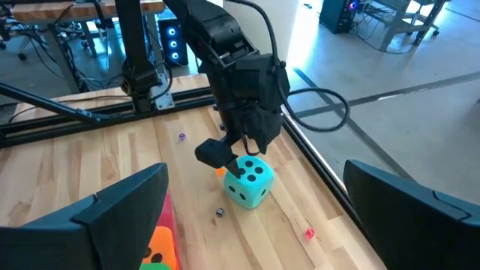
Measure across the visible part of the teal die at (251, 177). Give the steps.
Actual size ~ 10.8 cm
Endpoints: (233, 200), (264, 162)
Size in the image = sqrt((264 - 233)**2 + (200 - 162)**2) = 49 px
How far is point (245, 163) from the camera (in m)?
0.504
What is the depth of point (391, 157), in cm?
178.3
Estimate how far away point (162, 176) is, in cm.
9.9
